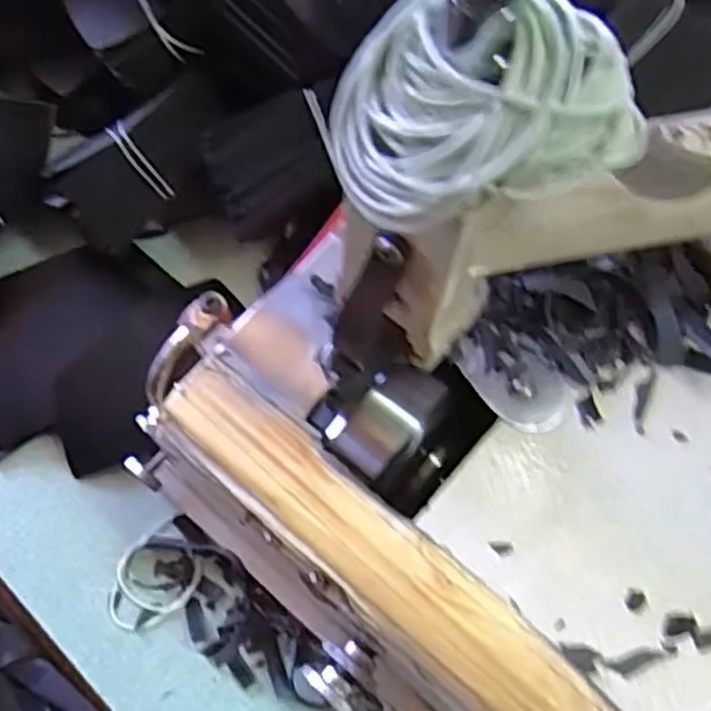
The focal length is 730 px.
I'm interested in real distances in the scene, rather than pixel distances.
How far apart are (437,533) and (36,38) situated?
0.43 metres

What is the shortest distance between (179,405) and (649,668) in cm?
22.4

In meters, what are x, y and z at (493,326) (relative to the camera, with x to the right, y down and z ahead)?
(0.064, -0.013, 0.341)

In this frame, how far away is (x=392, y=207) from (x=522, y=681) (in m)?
0.20

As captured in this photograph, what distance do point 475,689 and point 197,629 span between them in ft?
0.62

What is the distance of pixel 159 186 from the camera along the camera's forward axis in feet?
1.53

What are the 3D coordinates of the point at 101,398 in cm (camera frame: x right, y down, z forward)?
(-16.5, 2.8, 46.3)

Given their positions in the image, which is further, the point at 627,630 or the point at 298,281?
the point at 298,281

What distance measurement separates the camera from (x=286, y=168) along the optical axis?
435 mm

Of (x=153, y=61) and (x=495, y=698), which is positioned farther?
(x=153, y=61)

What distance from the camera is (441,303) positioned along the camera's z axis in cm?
23.3

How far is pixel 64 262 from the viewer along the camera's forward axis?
489 mm

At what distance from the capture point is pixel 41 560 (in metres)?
0.43

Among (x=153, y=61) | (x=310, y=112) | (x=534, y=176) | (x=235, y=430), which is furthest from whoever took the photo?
(x=153, y=61)

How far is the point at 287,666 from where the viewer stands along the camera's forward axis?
1.358 ft

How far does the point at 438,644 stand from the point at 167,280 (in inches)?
11.79

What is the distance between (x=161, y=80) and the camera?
477mm

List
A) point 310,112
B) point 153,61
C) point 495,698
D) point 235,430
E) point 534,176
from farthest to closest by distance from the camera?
point 153,61, point 310,112, point 235,430, point 495,698, point 534,176

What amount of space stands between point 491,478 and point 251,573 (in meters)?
0.18

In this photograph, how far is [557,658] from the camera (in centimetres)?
28.8

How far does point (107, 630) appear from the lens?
418 millimetres

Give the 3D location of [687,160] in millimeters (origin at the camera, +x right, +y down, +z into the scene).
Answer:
(94, -55, 212)
